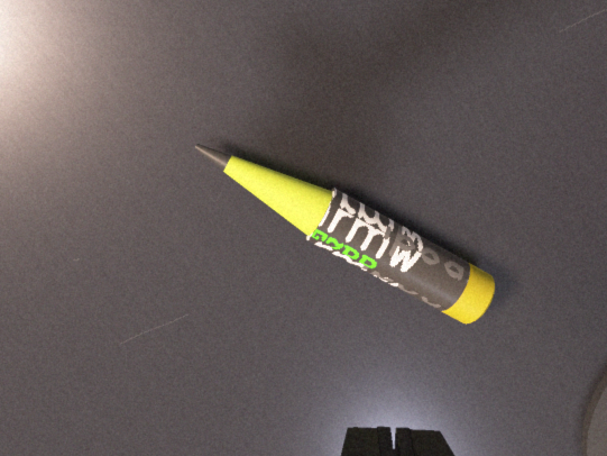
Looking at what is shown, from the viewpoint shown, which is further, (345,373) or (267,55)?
(345,373)

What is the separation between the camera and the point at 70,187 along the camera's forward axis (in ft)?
0.588

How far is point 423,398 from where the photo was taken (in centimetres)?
20.2

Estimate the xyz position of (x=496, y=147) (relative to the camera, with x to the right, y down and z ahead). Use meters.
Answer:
(0.061, -0.025, 0.175)

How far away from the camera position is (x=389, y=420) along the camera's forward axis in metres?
0.205

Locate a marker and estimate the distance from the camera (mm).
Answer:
(367, 239), 165 mm

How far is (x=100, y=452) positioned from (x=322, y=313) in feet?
0.334

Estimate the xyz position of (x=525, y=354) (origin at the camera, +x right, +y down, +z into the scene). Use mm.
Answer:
(79, 45, 197)

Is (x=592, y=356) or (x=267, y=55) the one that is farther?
(x=592, y=356)

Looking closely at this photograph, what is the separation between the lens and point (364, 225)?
0.543 ft

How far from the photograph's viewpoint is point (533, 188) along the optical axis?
0.179 m

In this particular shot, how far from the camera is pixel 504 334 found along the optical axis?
194 millimetres

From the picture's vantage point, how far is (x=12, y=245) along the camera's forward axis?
0.185m

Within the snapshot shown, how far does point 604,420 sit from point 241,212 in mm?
151

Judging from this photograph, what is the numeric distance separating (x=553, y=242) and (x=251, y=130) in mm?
105

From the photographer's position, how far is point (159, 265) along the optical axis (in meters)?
0.187

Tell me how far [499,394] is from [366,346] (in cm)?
5.3
